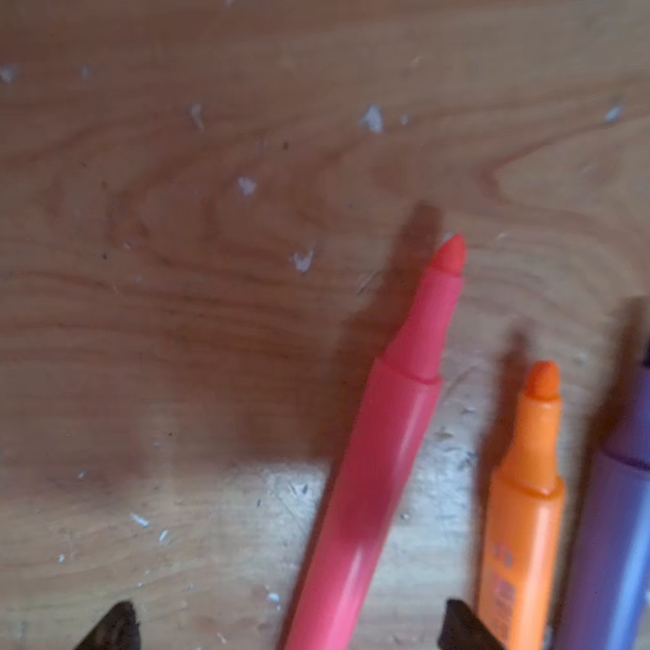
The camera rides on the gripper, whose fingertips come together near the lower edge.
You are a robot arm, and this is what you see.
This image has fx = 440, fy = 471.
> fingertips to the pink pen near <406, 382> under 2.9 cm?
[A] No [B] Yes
A
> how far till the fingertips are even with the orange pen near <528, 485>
1.3 cm
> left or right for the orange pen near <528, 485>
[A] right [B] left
A
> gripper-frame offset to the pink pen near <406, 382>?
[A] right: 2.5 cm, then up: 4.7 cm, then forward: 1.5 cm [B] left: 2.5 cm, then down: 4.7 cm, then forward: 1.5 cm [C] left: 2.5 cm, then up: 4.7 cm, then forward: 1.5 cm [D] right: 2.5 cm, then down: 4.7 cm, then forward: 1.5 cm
A
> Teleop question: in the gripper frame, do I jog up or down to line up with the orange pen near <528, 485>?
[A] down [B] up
B
